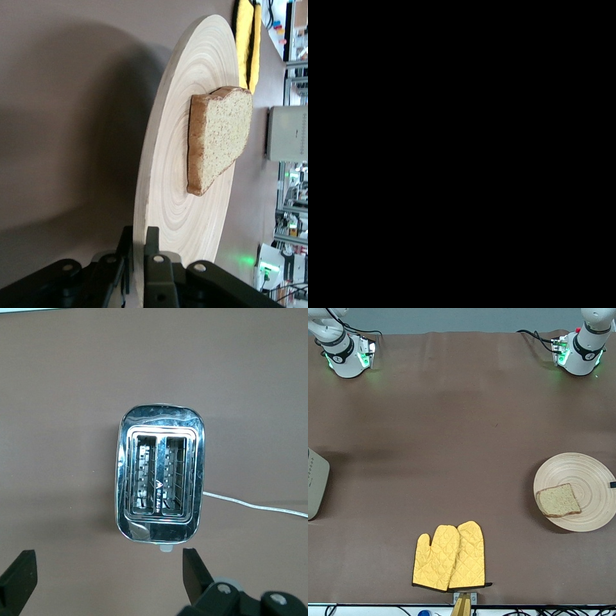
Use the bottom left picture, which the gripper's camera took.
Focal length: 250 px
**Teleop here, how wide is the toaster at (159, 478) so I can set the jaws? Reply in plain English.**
The width of the toaster at (159, 478) is 15.6 centimeters.

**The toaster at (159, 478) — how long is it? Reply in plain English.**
The estimate for the length of the toaster at (159, 478) is 24.6 centimeters.

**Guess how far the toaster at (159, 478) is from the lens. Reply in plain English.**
The distance from the camera to the toaster at (159, 478) is 43.5 centimeters.

